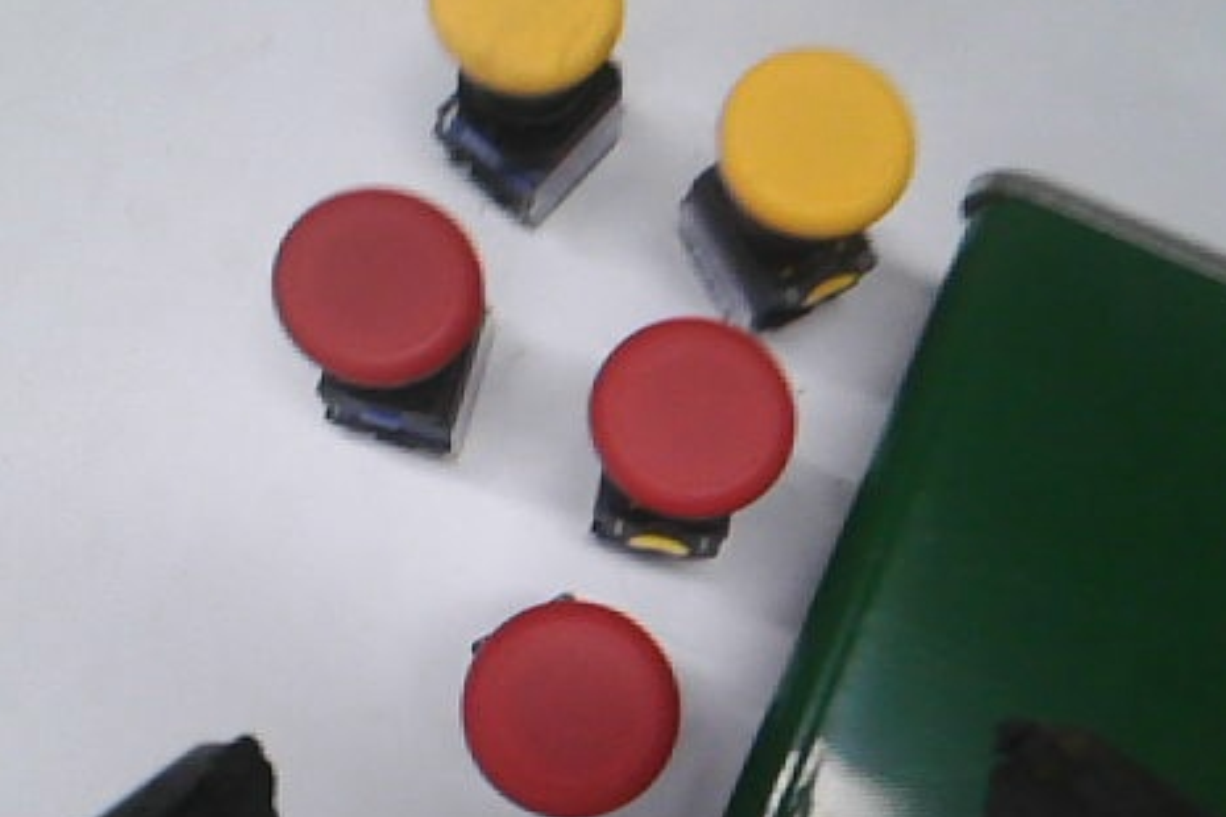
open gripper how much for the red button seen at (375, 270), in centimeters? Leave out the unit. 3.8
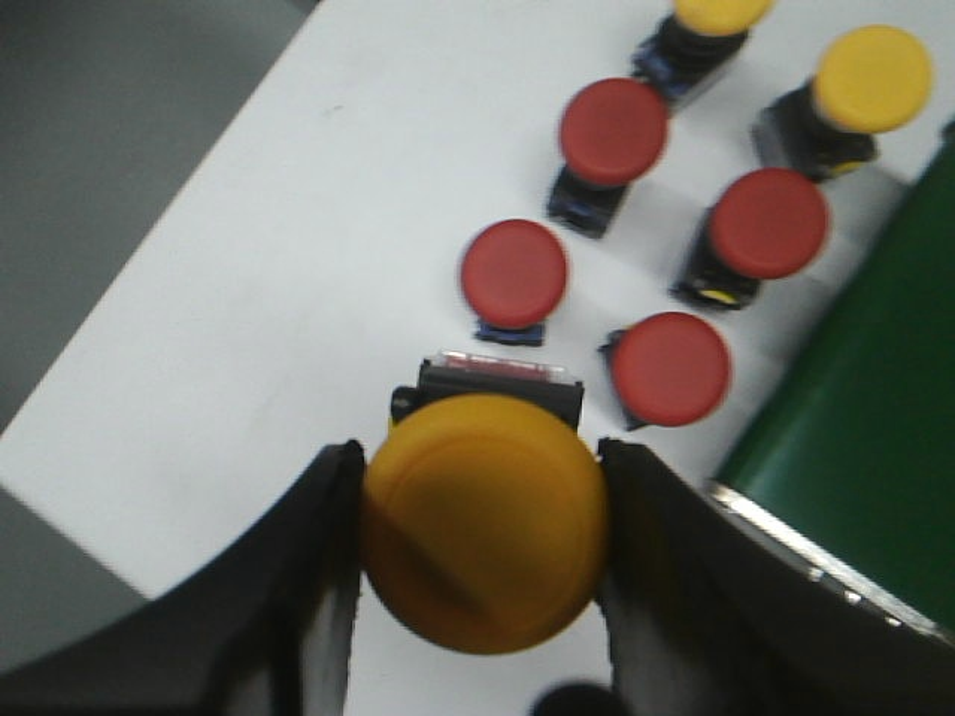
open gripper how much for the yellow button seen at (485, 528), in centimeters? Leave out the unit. 3.7
